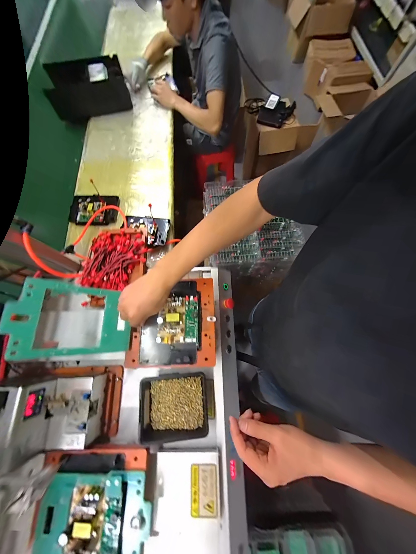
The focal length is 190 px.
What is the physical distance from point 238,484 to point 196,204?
149.2 centimetres

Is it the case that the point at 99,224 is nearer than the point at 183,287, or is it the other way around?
the point at 183,287

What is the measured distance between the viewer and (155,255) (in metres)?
0.700

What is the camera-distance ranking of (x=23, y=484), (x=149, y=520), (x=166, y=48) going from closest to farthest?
1. (x=23, y=484)
2. (x=149, y=520)
3. (x=166, y=48)

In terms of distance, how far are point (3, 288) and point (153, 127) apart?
899 millimetres

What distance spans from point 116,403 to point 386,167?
1.968 ft

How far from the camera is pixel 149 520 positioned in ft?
1.080

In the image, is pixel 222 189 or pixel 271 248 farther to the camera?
pixel 222 189

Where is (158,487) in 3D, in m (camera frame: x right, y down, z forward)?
(-0.099, 0.422, 0.374)

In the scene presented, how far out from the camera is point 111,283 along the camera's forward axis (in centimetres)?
49.8

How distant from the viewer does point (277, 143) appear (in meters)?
1.190

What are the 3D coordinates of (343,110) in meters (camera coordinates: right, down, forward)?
(1.205, -1.475, 1.657)

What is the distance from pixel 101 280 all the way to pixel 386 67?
280.4 centimetres

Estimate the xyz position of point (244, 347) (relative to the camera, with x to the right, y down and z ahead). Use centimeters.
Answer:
(26.8, 51.6, 136.8)

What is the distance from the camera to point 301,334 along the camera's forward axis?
35.3 centimetres

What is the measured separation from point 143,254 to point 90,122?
85.3cm

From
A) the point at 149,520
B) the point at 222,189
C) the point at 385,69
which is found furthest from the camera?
the point at 385,69

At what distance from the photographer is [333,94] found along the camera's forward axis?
1685mm

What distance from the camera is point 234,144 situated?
4.958ft

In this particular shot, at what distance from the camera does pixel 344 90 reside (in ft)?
5.527

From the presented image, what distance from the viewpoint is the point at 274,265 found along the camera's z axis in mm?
739

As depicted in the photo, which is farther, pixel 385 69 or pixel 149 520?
pixel 385 69

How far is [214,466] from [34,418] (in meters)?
0.356
